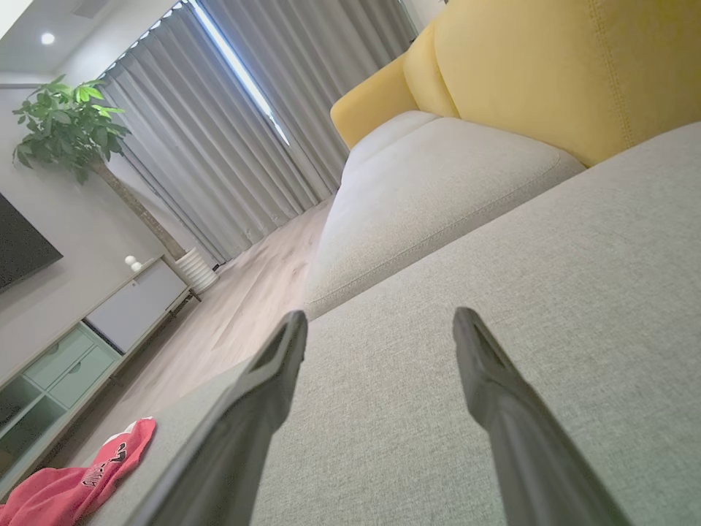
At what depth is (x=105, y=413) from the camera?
205.6cm

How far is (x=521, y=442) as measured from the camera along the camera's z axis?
6.4 cm

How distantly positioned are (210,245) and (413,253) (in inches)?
149.68

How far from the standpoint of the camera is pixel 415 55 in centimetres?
172.4

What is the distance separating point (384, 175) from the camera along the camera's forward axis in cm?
104.7

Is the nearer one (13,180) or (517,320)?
(517,320)

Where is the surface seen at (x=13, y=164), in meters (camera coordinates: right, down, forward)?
(-2.391, -0.701, 2.676)

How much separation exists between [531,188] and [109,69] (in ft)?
13.484

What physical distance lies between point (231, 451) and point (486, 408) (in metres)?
0.053

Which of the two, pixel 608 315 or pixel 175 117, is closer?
pixel 608 315

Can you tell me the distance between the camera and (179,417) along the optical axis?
1.529 ft

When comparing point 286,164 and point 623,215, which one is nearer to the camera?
point 623,215

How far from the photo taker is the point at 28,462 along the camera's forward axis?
1606 millimetres

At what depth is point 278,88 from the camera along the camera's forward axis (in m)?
3.435

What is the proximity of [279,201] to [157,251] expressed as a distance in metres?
1.242

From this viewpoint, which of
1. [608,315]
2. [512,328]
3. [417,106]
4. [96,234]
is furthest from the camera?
[96,234]

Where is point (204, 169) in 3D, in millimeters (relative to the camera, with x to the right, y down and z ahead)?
(-1443, -919, 3758)

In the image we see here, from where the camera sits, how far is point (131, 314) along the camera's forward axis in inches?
96.58

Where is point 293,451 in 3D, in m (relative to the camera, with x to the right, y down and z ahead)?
(-0.044, 0.145, 0.270)

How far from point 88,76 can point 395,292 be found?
422.8 cm

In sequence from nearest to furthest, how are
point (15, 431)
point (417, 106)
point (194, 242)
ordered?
1. point (15, 431)
2. point (417, 106)
3. point (194, 242)

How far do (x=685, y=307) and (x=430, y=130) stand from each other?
1.205 m

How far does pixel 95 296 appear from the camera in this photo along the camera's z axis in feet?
8.847
